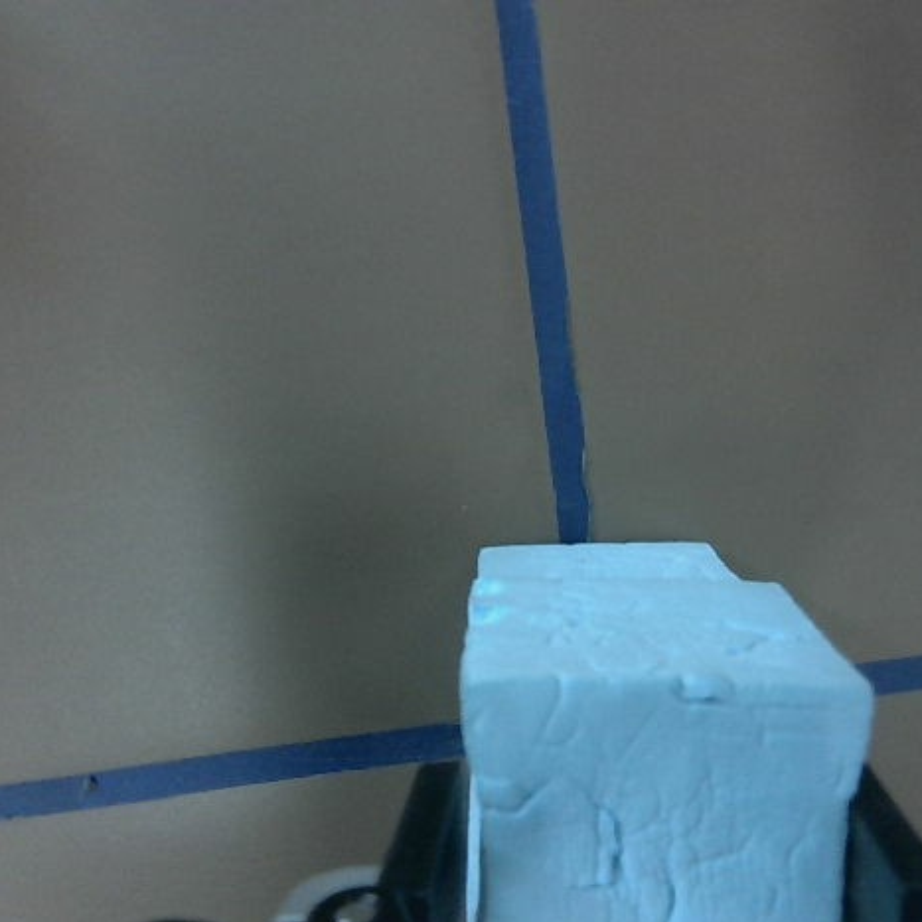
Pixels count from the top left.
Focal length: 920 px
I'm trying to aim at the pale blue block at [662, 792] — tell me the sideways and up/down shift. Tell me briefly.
Approximately 0.1 inches to the right and 0.4 inches up.
